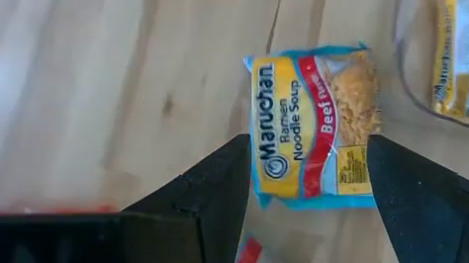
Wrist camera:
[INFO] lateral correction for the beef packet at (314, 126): Right: 1.6 cm.
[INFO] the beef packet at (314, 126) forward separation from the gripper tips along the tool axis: 13.9 cm.
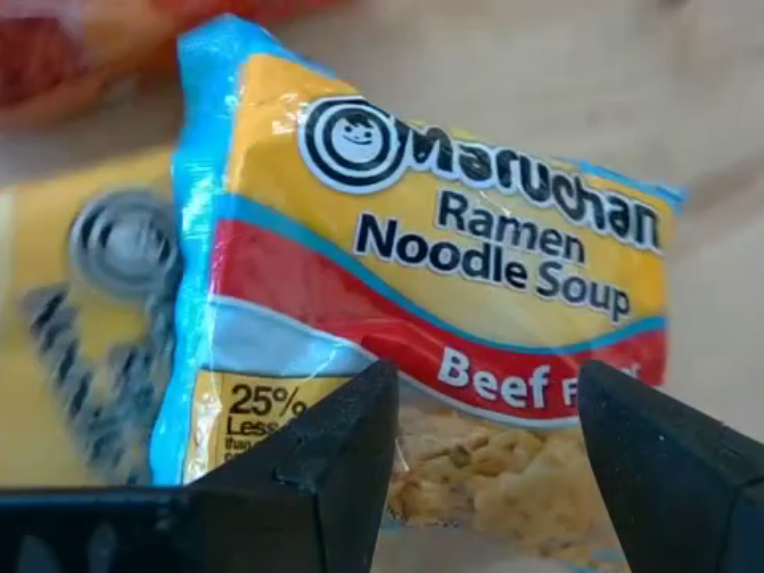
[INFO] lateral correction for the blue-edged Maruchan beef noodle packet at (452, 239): Left: 0.8 cm.
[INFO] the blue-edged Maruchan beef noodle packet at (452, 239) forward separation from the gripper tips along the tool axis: 1.1 cm.
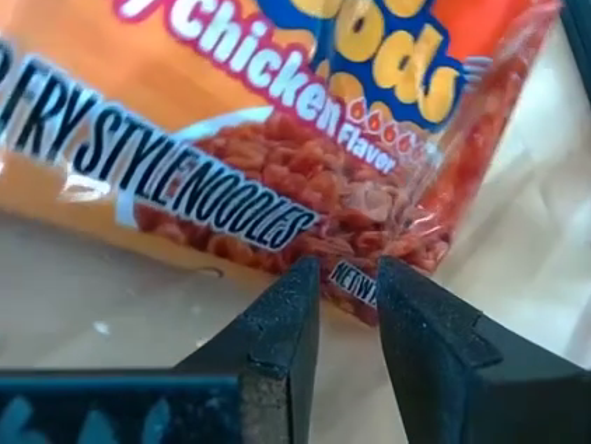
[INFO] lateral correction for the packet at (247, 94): Left: 2.1 cm.
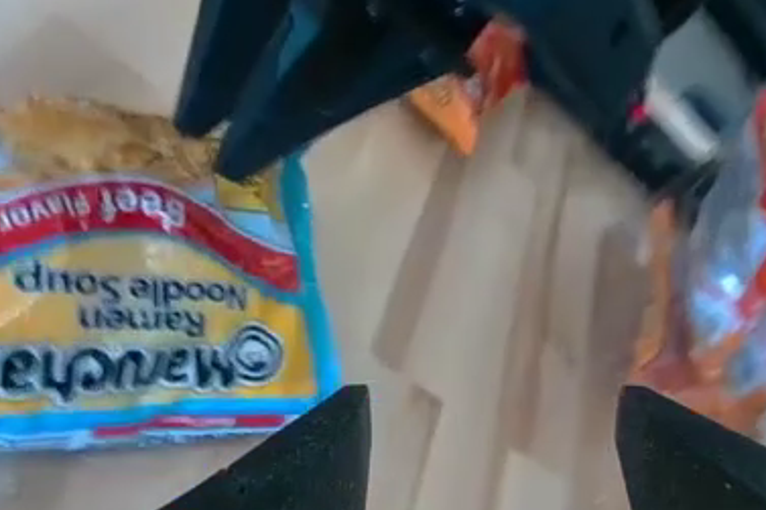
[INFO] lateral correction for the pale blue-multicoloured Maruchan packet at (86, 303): Left: 10.8 cm.
